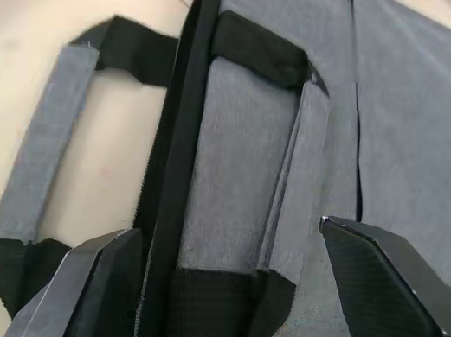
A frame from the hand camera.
> Does the grey fabric at pixel 16,219 measure less than 3 cm from side to side?
Yes.
